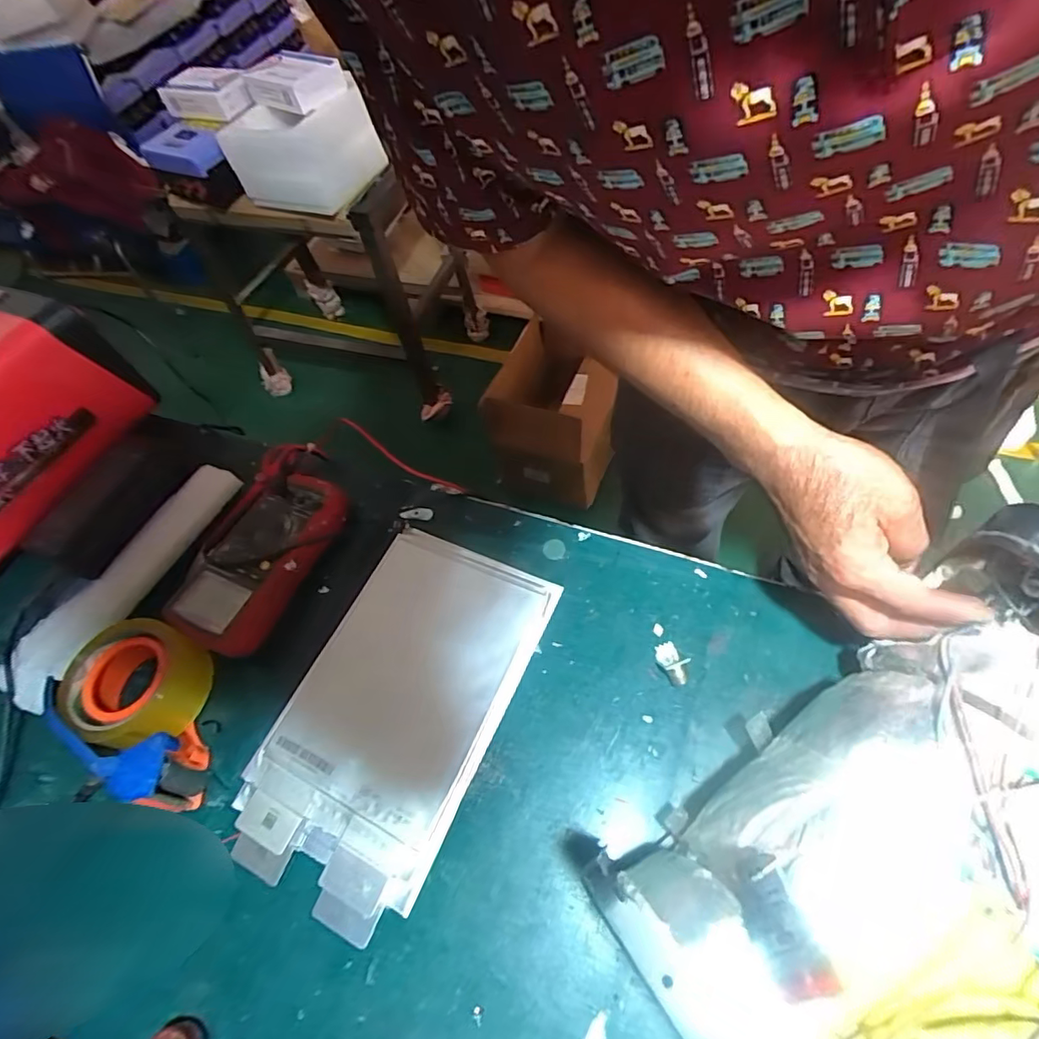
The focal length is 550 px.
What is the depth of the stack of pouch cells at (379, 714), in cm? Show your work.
Edges: (487, 558), (315, 918)
Actual size ≈ 31.1 cm
Size in the image = √((487 - 315)² + (918 - 558)²) = 399 px
Depth = focal length · actual size / size in the image = 550 · 31.1 / 399 = 42.9 cm
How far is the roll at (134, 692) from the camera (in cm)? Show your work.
Edges: (58, 684), (213, 684)
Actual size ≈ 12.3 cm
Size in the image = 213 - 58 = 155 px
Depth = focal length · actual size / size in the image = 550 · 12.3 / 155 = 43.6 cm
